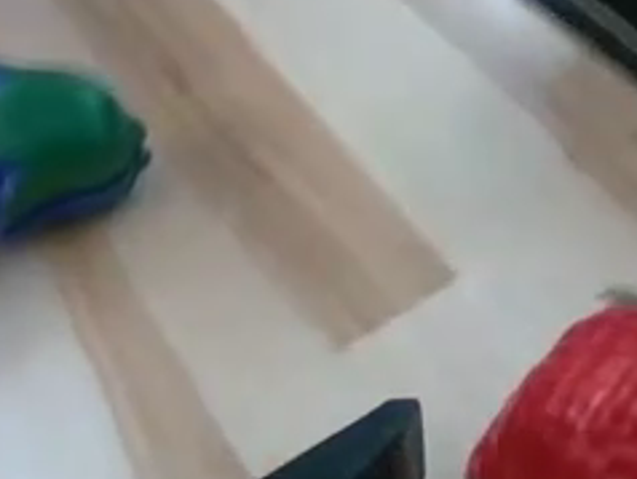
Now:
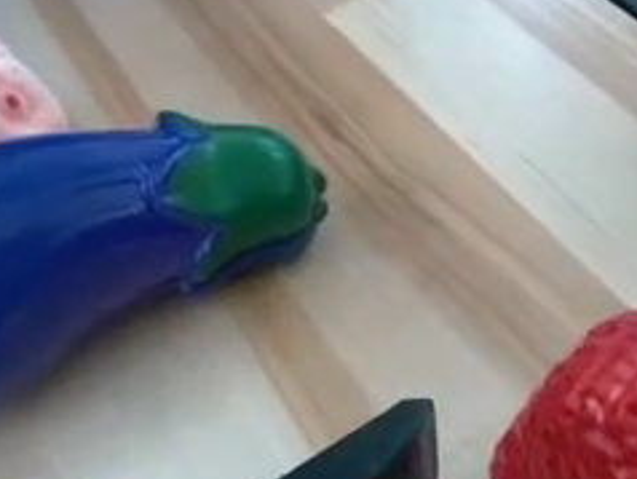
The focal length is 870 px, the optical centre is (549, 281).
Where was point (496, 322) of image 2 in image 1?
[311, 274]
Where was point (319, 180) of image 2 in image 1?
[138, 126]
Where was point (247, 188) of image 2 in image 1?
[48, 131]
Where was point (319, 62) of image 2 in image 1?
[175, 14]
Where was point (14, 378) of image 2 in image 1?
out of view
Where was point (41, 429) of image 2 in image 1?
out of view
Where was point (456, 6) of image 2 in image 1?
out of view
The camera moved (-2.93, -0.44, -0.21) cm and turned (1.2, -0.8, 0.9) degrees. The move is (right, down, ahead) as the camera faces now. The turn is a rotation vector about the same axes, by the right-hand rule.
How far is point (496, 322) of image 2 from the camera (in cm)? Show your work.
Match in image 1: (311, 274)
Lens distortion: small
With the camera's turn undone = (311, 274) rotated by (-1.2, 0.8, -0.9) degrees = (324, 296)
Parallax in x = 324 - 496 = -172 px
Pixels from centre = 324 - 549 = -225 px
Depth = (focal length × move right - pixels from centre × move ahead) / parallax = (870 × (-2.93) - (-225) × (-0.21)) / (-172) = (-2549.1 - 47.25) / (-172) = -2596.35 / (-172) = 15.1 cm
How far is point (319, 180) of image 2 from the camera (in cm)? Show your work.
Match in image 1: (138, 126)
Lens distortion: small
With the camera's turn undone = (138, 126) rotated by (-1.2, 0.8, -0.9) degrees = (152, 152)
Parallax in x = 152 - 319 = -167 px
Pixels from centre = 152 - 549 = -397 px
Depth = (focal length × move right - pixels from centre × move ahead) / parallax = (870 × (-2.93) - (-397) × (-0.21)) / (-167) = (-2549.1 - 83.37) / (-167) = -2632.47 / (-167) = 15.8 cm
